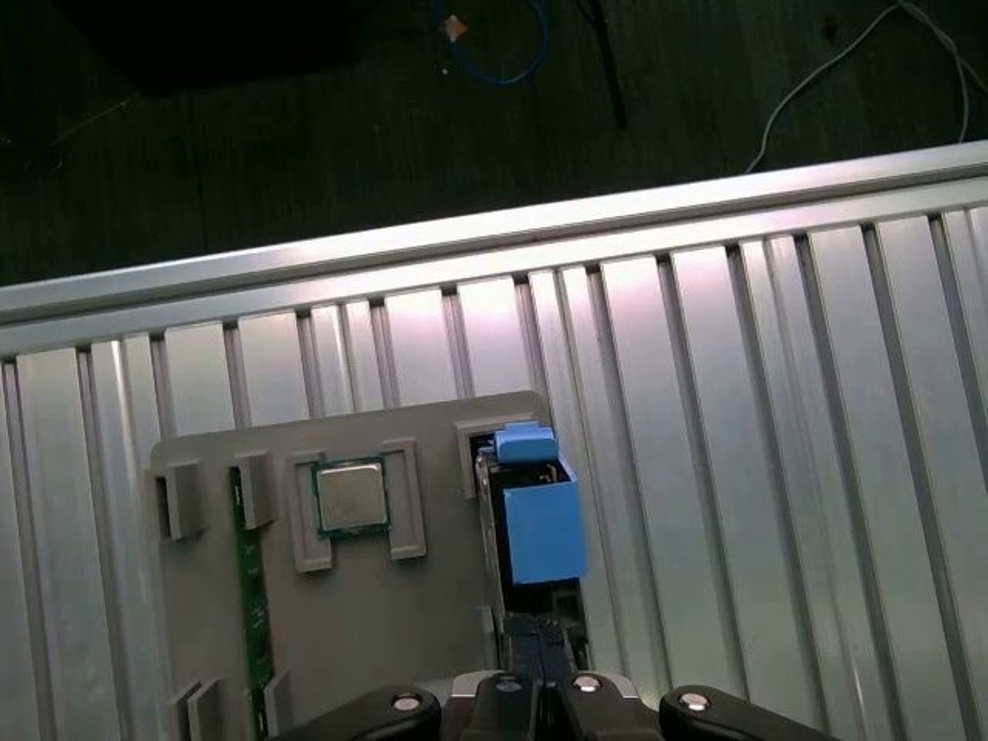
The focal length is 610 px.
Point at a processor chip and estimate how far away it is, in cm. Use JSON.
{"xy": [351, 493], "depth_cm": 29.9}
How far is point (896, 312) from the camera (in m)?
0.334
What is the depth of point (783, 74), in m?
1.203
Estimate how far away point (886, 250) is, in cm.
33.8
